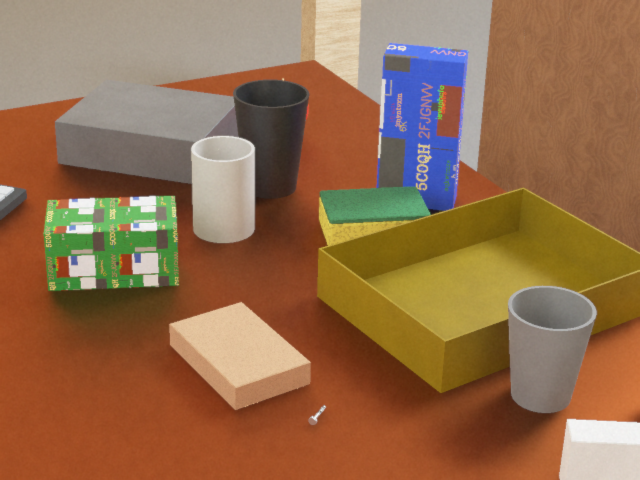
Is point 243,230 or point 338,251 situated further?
point 243,230

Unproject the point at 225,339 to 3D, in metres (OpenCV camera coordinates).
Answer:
(-0.084, 0.088, 1.156)

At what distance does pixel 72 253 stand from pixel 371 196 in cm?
32.8

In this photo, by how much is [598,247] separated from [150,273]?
1.456 feet

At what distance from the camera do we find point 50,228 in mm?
1247

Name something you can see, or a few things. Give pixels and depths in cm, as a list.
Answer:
- sponge (367,210): 136.1 cm
- box (111,243): 125.2 cm

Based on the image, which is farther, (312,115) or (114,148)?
(312,115)

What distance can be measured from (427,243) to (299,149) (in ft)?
0.676

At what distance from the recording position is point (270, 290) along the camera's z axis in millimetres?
1281

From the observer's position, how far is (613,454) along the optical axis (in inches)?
38.89

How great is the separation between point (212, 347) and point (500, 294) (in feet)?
1.001

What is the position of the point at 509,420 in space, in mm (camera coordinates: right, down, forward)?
(159, 152, 1100)

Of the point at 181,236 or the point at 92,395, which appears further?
the point at 181,236

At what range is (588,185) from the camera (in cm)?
185.5

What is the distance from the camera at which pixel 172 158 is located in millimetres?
1478

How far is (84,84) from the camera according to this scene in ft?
11.699

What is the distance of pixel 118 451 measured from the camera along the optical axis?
41.31 inches

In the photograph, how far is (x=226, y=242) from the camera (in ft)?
4.476
